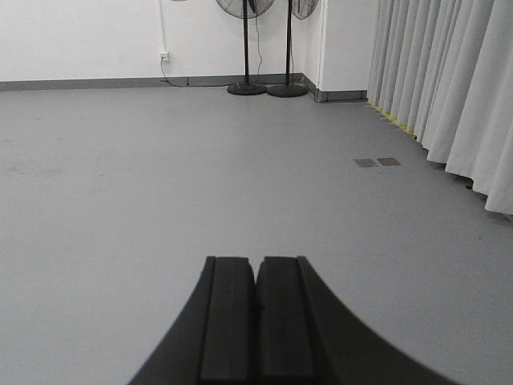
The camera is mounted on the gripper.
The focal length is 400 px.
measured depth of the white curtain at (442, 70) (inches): 87.5
